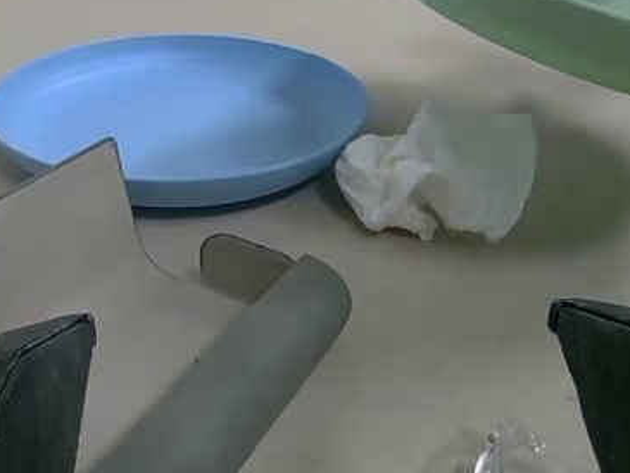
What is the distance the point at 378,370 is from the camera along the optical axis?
0.703 feet

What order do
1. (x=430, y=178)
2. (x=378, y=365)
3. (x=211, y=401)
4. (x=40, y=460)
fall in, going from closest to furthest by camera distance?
(x=40, y=460), (x=211, y=401), (x=378, y=365), (x=430, y=178)

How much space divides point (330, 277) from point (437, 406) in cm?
5.1

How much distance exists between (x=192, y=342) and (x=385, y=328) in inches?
2.56

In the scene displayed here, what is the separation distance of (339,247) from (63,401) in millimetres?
185

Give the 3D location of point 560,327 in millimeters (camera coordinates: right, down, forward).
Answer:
(36, 14, 104)

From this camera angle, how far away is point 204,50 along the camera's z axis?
418 mm

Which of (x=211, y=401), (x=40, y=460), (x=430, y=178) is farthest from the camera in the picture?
(x=430, y=178)

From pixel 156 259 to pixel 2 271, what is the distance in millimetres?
84

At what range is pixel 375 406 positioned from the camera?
20.2 centimetres

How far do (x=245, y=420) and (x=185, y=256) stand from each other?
100 millimetres

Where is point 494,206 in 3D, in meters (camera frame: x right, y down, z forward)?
(0.070, -0.012, 0.277)

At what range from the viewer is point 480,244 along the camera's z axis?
27.6 centimetres

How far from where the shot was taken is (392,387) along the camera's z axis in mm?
209

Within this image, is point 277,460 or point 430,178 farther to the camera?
point 430,178

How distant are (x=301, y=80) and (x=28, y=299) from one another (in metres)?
0.246

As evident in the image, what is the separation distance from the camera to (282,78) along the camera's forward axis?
0.395m

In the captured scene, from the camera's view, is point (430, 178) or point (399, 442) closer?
point (399, 442)

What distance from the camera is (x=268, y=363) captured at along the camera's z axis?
0.557ft

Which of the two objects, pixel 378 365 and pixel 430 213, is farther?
pixel 430 213

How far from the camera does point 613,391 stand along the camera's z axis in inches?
3.54

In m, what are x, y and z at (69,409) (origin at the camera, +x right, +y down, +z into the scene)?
(-0.033, 0.023, 0.087)

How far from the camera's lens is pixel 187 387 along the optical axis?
0.158 metres
